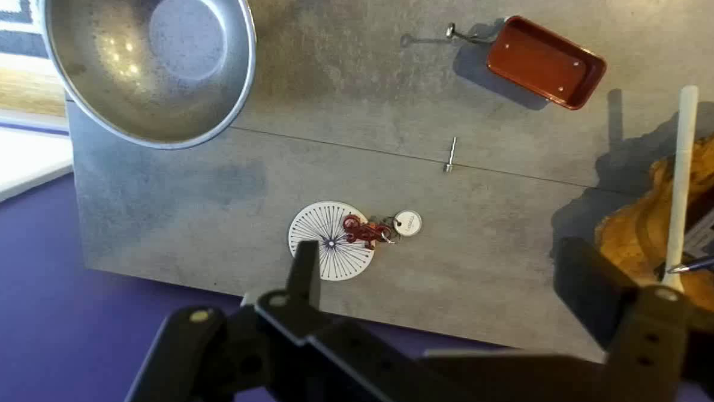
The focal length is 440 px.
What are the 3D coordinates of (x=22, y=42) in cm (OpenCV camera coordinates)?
(-94.2, -44.7, 124.1)

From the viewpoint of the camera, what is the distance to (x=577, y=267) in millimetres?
144

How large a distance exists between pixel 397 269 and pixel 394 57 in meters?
0.245

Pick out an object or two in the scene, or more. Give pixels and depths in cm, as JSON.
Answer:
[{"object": "wooden spoon", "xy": [681, 179], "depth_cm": 38.5}, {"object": "open bed", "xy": [547, 63], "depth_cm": 41.0}]

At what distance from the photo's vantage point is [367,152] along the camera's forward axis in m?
0.483

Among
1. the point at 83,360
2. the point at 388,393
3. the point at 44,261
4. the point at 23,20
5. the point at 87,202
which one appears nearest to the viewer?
the point at 388,393

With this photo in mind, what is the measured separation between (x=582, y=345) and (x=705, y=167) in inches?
10.05

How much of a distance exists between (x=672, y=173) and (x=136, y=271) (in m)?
0.619

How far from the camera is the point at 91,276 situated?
1.962 feet

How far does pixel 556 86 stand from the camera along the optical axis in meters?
0.416

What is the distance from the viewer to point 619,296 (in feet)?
0.405

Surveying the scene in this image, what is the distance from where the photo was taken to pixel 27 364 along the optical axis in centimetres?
45.8

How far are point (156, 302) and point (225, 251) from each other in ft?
0.377

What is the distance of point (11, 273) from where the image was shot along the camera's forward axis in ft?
1.906

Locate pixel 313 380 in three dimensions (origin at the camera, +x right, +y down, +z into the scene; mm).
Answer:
(-9, 39, 96)

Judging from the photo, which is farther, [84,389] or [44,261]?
[44,261]

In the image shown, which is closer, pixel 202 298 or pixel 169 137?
pixel 169 137

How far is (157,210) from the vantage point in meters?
0.541
